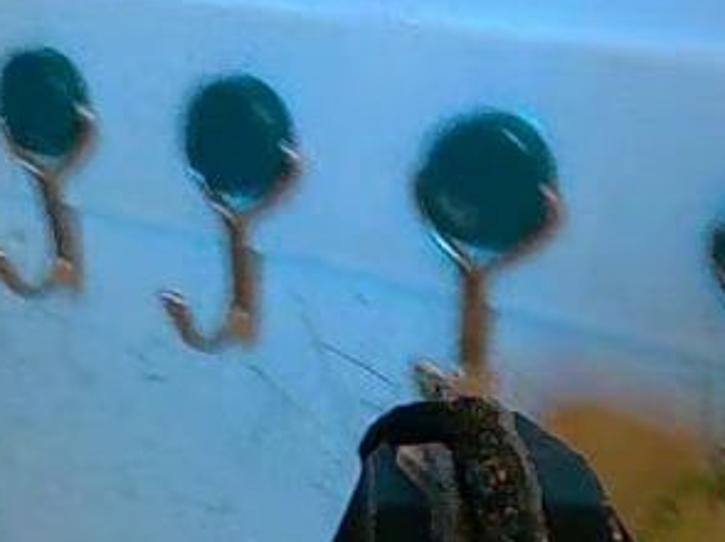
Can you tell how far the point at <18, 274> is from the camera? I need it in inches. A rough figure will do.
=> 7 in.
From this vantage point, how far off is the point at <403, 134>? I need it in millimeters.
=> 141 mm.
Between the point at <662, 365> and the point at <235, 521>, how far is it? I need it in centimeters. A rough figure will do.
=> 8 cm.
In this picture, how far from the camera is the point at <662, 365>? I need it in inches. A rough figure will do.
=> 5 in.
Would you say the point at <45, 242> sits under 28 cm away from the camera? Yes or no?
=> Yes.
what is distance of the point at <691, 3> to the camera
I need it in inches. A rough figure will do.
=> 5 in.
